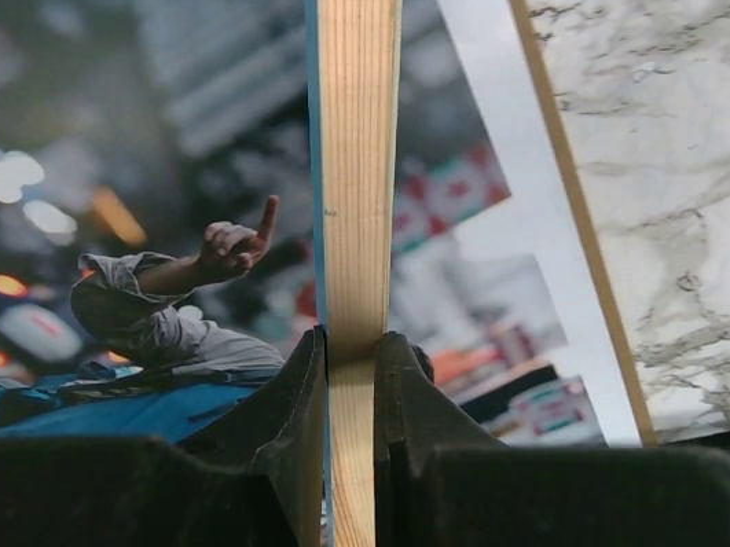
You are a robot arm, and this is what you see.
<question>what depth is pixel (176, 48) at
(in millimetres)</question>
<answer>137 mm.</answer>
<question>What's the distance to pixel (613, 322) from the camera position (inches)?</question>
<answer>Roughly 8.8 in from the viewpoint.</answer>
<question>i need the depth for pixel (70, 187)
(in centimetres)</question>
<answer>15.4 cm, roughly.</answer>
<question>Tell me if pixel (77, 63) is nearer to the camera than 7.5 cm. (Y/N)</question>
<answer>N</answer>
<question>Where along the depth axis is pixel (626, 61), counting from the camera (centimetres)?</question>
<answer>16.0 cm, roughly.</answer>
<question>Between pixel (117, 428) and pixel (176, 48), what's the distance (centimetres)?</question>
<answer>It's about 15.1 cm.</answer>
